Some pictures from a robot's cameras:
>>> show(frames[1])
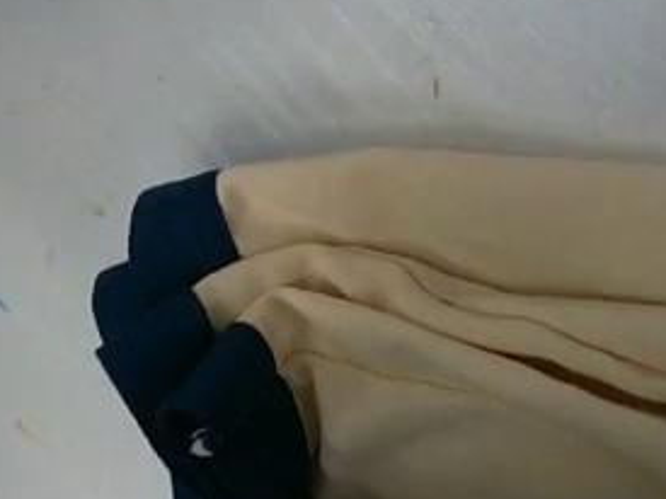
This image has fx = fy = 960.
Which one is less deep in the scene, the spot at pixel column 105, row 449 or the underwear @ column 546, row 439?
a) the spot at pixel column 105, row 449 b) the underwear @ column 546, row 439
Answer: b
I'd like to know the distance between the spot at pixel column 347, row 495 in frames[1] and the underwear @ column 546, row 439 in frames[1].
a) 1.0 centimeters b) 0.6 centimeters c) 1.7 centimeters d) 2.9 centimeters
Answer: d
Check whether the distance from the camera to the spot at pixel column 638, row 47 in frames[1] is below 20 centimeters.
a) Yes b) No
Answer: a
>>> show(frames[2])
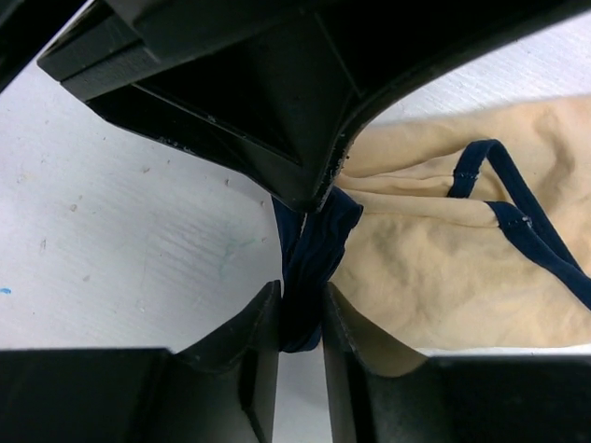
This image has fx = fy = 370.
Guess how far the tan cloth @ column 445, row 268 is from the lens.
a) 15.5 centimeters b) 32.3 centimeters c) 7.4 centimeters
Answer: a
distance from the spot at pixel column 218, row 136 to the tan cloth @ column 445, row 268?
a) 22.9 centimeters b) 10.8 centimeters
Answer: b
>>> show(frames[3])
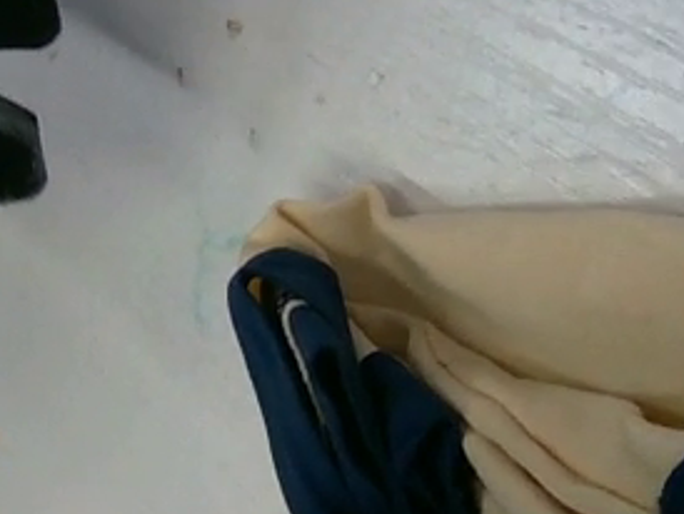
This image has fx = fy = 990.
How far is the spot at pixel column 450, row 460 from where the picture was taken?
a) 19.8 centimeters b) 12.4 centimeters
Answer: b
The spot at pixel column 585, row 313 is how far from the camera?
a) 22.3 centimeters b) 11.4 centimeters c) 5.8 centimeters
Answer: b
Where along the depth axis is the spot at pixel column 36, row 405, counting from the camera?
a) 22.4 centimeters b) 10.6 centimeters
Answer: a
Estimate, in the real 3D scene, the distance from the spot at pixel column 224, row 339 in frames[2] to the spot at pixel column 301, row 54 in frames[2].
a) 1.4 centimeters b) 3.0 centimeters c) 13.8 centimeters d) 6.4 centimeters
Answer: d
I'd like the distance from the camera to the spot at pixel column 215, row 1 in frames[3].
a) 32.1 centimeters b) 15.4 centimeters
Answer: b
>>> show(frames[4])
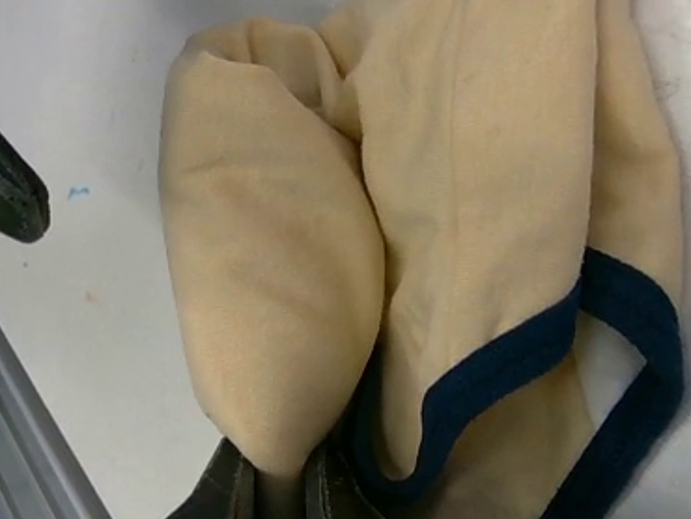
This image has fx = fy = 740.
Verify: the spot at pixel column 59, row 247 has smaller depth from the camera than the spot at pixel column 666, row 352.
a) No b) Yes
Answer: a
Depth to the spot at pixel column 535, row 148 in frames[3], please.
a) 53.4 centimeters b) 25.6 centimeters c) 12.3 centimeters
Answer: c
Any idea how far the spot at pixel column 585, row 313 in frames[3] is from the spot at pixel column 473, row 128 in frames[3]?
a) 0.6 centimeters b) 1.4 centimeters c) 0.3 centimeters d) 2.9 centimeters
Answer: d
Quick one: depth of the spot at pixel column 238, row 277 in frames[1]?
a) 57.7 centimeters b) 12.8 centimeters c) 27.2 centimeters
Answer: b
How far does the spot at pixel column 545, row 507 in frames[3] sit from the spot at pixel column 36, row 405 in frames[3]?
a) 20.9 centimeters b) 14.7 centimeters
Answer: b
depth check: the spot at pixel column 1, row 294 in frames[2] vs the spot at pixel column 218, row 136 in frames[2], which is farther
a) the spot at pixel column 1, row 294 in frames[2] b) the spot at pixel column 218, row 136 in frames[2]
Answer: a
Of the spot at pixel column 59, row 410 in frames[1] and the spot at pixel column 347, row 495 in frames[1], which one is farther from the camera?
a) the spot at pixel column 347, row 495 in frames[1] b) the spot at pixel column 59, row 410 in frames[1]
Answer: b
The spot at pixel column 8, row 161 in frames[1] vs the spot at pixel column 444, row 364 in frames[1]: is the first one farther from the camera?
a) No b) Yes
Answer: b
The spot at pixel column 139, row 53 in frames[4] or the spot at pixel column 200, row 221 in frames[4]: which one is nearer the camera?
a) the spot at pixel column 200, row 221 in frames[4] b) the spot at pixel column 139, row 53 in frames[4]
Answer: a
